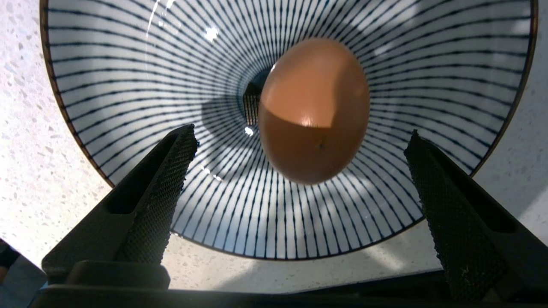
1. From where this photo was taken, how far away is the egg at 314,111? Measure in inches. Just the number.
3.6
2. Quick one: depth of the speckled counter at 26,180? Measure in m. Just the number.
0.173
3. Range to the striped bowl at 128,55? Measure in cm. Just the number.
11.6
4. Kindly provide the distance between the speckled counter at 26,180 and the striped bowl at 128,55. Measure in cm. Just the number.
12.5
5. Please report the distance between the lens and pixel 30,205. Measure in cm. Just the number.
18.6
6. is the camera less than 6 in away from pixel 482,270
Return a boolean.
True
